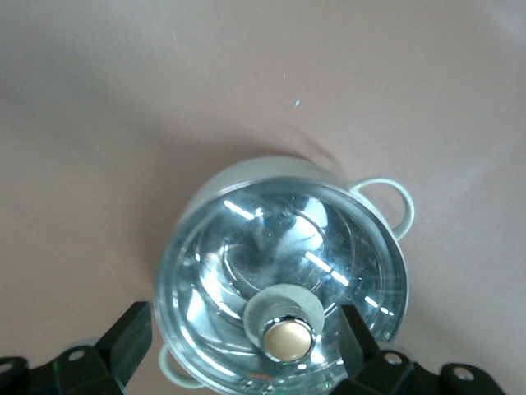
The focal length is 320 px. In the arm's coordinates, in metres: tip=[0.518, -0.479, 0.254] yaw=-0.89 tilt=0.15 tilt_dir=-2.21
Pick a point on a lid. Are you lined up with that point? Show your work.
Lid: pixel (212, 337)
Spot straight below the gripper: (250, 203)
Offset right in the image ~ -0.039 m
Offset up in the image ~ -0.106 m
Image right, in the arm's axes = (cos(yaw), sin(yaw)) = (cos(-0.89), sin(-0.89)) = (0.629, -0.777)
Image up, in the arm's axes = (-sin(yaw), cos(yaw)) = (0.777, 0.629)
Move = offset right * image right + offset up * image up = -0.039 * (0.629, -0.777) + (-0.106) * (0.777, 0.629) = (-0.107, -0.036) m
New position = tip + move = (0.518, -0.479) + (-0.107, -0.036) = (0.411, -0.515) m
Length of the move = sqrt((-0.107)**2 + (-0.036)**2) = 0.113 m
Lined up (within 0.02 m)? 0.113 >= 0.02, so no
